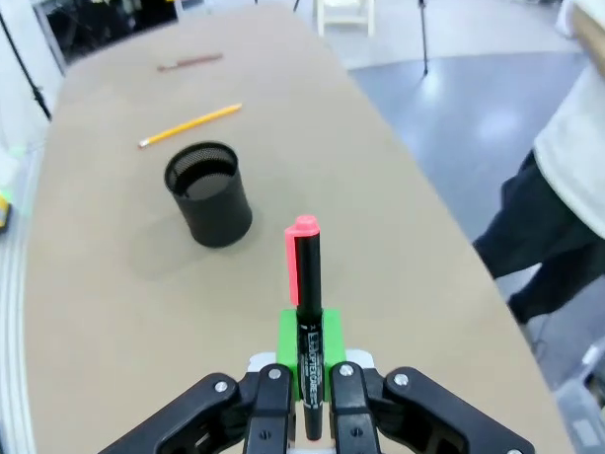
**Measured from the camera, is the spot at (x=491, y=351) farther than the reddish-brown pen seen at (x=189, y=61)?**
no

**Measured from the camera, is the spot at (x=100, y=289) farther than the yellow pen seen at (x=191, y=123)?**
no

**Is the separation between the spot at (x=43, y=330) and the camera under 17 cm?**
no

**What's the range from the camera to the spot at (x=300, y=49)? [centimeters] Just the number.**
67.4

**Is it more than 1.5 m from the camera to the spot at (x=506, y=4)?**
yes

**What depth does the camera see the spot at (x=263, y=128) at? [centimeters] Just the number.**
54.5

